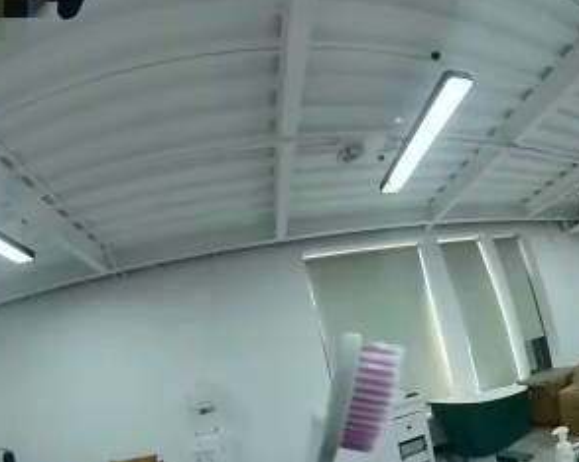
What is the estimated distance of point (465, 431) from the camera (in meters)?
2.071

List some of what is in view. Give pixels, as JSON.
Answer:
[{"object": "toothbrush", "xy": [357, 396]}]

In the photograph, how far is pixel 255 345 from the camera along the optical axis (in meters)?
2.875

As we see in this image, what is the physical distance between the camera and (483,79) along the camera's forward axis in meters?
1.893

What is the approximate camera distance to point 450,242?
3748mm

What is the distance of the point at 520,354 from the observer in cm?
296.7

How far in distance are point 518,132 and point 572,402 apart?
2465 millimetres

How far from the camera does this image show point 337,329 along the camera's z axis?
303.9cm

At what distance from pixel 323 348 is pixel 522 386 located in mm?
2290

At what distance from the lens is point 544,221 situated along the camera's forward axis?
13.007 feet

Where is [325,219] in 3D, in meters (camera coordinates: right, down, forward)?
(0.398, -0.138, 3.362)

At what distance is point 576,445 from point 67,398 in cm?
435.6

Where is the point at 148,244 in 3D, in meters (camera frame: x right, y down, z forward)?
(-1.505, 0.087, 3.137)

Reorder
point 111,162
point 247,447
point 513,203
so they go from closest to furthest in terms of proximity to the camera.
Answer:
point 111,162 < point 247,447 < point 513,203

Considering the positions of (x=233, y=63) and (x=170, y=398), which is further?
(x=170, y=398)

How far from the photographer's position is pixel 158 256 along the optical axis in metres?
3.087

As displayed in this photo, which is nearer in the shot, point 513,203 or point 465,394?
point 465,394

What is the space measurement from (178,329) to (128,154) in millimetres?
1772
